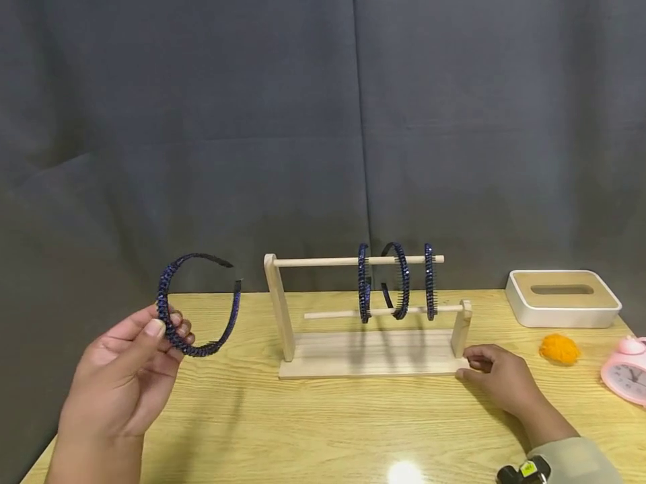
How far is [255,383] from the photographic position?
605mm

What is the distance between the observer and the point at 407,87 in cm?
48.0

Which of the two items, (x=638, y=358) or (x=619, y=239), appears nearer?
(x=638, y=358)

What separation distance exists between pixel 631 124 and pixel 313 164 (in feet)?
1.63

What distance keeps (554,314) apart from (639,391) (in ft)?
0.55

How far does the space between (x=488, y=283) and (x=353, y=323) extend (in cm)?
31.3

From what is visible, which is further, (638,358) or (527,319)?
(527,319)

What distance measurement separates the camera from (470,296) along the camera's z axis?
706 mm

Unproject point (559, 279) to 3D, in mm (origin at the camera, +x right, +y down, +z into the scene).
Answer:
(488, 85, 646)

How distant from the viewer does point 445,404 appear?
52.3 cm

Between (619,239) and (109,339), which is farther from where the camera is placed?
(619,239)

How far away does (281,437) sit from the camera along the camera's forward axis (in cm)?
52.5

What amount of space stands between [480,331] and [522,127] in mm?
412

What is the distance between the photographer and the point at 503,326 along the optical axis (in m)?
0.64

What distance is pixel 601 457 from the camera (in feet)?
1.21

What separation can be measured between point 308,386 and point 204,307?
0.31 meters

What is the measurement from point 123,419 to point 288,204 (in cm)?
41.9

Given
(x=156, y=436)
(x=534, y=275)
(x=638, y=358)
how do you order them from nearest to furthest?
(x=638, y=358), (x=156, y=436), (x=534, y=275)

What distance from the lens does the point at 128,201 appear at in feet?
2.15

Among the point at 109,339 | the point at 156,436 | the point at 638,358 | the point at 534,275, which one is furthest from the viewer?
the point at 534,275

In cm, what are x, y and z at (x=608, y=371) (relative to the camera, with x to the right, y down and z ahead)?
(46.3, 23.3, 49.8)

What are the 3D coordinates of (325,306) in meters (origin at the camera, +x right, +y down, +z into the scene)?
(0.007, 0.154, 0.738)

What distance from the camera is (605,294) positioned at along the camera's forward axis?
0.59 meters
